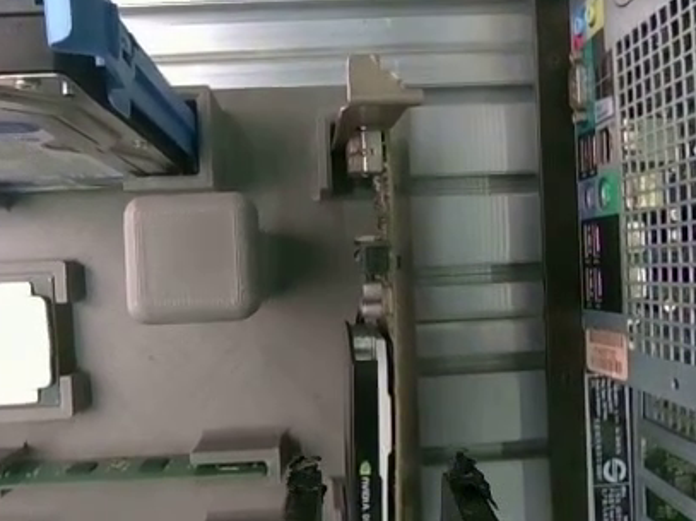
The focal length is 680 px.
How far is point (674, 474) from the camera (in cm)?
24.5
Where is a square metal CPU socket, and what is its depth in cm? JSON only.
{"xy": [5, 316], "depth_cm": 26.9}
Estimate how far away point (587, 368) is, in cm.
28.2
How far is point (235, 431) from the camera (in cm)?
29.0
